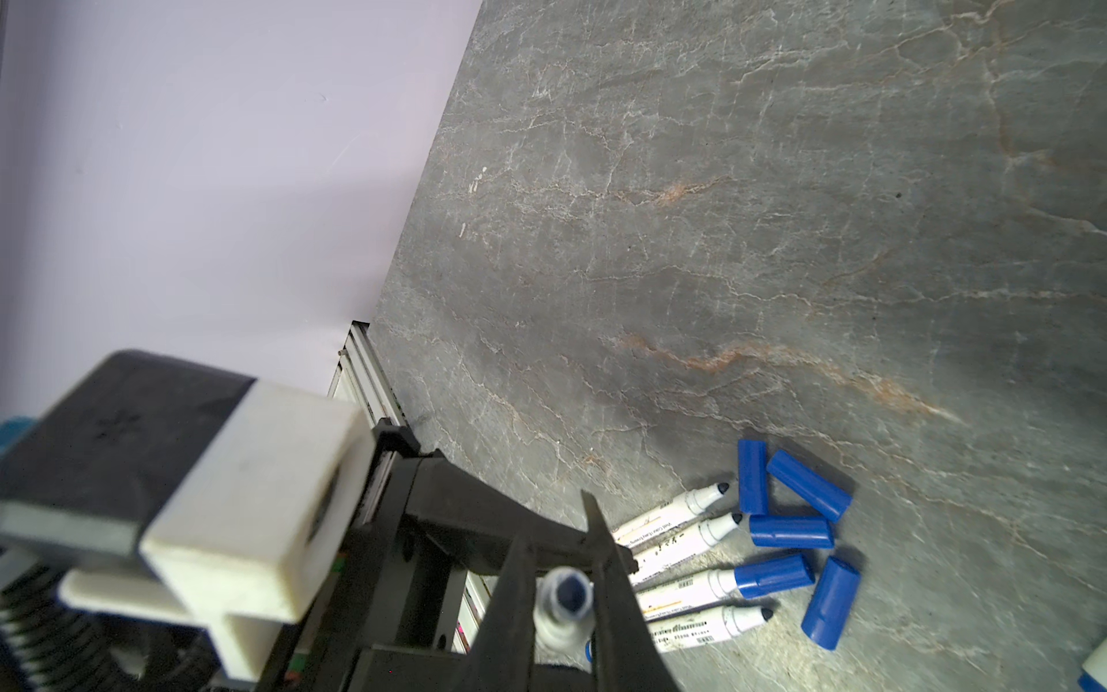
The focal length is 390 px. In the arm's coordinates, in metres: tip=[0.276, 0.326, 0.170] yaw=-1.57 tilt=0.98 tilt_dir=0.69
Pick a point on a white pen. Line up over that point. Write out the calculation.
White pen: at (689, 503)
Spot straight below the gripper: (752, 488)
Gap right in the picture ≈ -0.035 m
Gap up in the picture ≈ -0.010 m
Picture right, in the arm's axes = (cos(yaw), sin(yaw)) = (cos(-1.57), sin(-1.57)) = (0.001, -1.000)
Picture up, in the arm's axes = (-sin(yaw), cos(yaw)) = (1.000, 0.001)
Move = gap right × picture right + gap up × picture up = -0.035 × (0.001, -1.000) + (-0.010) × (1.000, 0.001) = (-0.010, 0.035) m
Target = tip + move = (0.276, 0.326) + (-0.010, 0.035) = (0.266, 0.361) m
Length of the move = √((-0.010)² + 0.035²) = 0.036 m
Lined up before the move (within 0.02 m)? 0.036 ≥ 0.02, so no
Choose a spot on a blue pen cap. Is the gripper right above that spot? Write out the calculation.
Blue pen cap: at (751, 450)
Spot straight below the gripper: (752, 488)
Gap right in the picture ≈ 0.001 m
Gap up in the picture ≈ 0.018 m
Picture right, in the arm's axes = (cos(yaw), sin(yaw)) = (cos(-1.57), sin(-1.57)) = (0.001, -1.000)
Picture up, in the arm's axes = (-sin(yaw), cos(yaw)) = (1.000, 0.001)
Move = gap right × picture right + gap up × picture up = 0.001 × (0.001, -1.000) + 0.018 × (1.000, 0.001) = (0.018, -0.001) m
Target = tip + move = (0.276, 0.326) + (0.018, -0.001) = (0.294, 0.325) m
Length of the move = √(0.018² + (-0.001)²) = 0.018 m
Lined up (within 0.02 m)? 0.018 < 0.02, so yes
